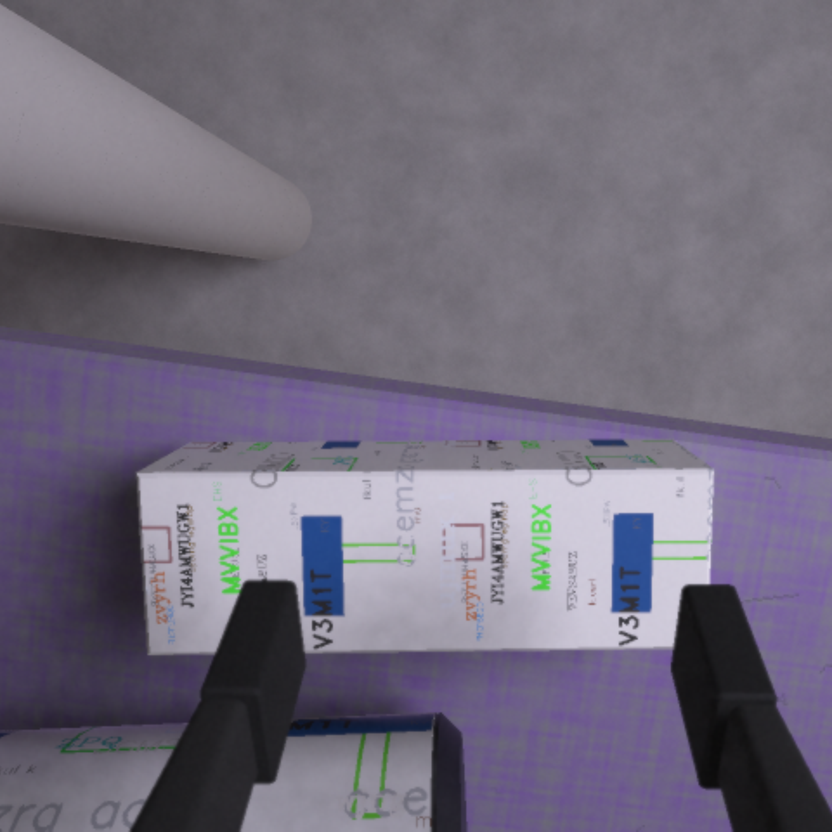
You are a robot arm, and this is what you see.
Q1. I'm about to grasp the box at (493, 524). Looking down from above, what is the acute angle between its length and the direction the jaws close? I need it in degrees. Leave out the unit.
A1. 1

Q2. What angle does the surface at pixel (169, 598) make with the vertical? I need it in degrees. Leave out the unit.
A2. 90

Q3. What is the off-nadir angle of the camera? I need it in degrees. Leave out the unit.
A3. 9

